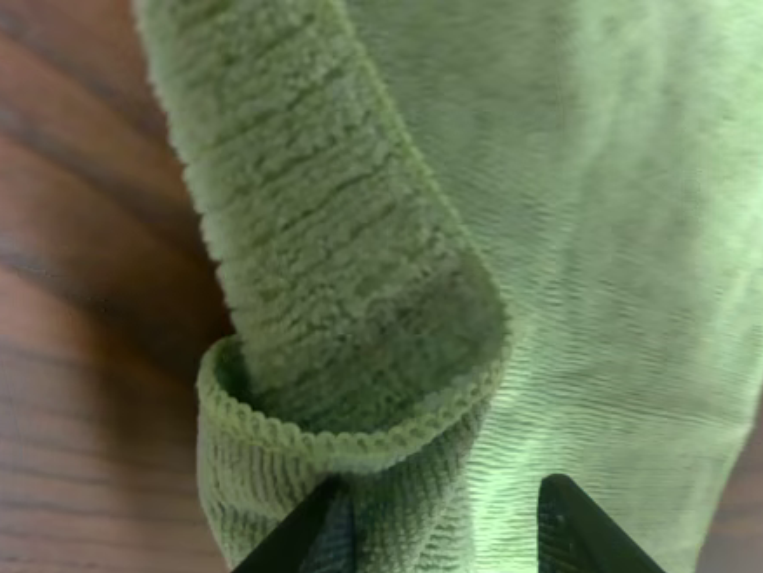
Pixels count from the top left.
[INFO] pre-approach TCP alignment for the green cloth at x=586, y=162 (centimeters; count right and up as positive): [+4.1, +4.3]
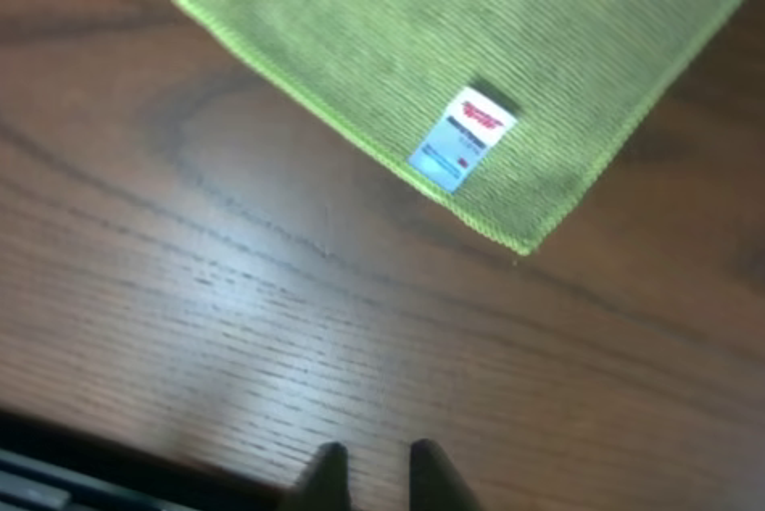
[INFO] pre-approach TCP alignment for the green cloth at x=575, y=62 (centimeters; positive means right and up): [+7.0, +6.8]
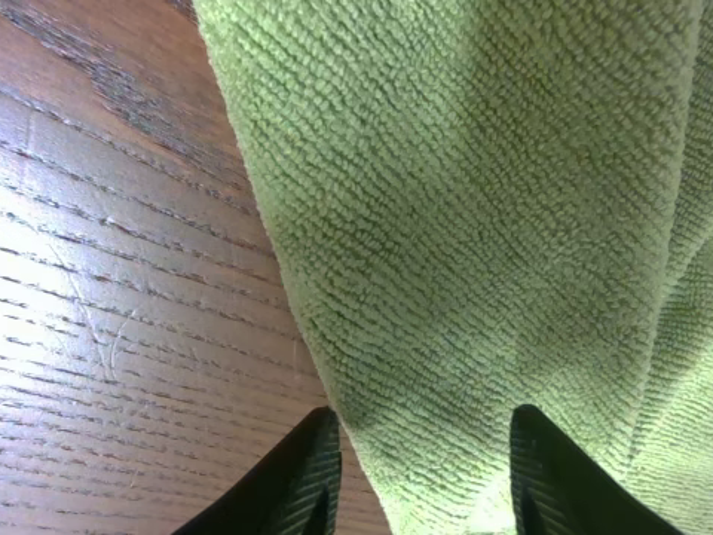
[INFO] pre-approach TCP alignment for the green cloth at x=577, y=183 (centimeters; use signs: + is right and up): [+3.1, +4.7]
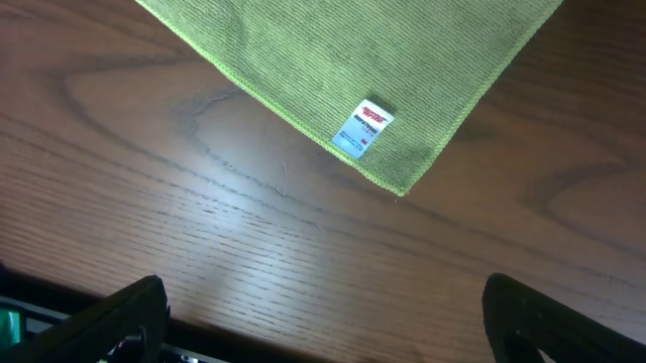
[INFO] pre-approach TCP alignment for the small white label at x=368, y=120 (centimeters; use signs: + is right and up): [+3.0, +2.0]
